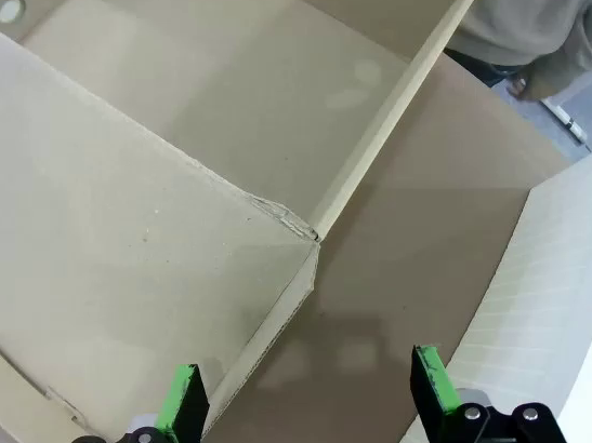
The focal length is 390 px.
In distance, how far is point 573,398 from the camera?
116 mm

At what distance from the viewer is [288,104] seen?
272 millimetres

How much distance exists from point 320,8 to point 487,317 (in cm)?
26.0

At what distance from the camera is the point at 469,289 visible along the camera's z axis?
252 millimetres

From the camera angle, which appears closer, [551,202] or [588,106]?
[551,202]

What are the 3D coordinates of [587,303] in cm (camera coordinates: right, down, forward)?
(12.7, 3.4, 13.7)

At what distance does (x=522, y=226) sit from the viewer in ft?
0.822

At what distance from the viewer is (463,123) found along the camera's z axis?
0.898ft

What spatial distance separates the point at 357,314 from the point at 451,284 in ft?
0.223

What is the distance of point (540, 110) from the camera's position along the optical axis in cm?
116.0

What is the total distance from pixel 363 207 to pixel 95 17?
28.3 cm

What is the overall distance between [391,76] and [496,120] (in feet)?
0.292

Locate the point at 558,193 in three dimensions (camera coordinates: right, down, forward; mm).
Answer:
(167, -19, 213)

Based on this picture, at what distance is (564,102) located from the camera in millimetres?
1166

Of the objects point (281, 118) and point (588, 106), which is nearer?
point (281, 118)

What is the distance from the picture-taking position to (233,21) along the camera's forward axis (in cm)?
28.4

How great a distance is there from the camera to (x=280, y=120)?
27.0 centimetres

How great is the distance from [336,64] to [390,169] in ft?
0.289

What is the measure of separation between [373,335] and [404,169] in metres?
0.117

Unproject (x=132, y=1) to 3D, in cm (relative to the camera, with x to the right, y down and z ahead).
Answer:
(-14.3, -19.4, 28.9)

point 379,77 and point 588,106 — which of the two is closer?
point 379,77
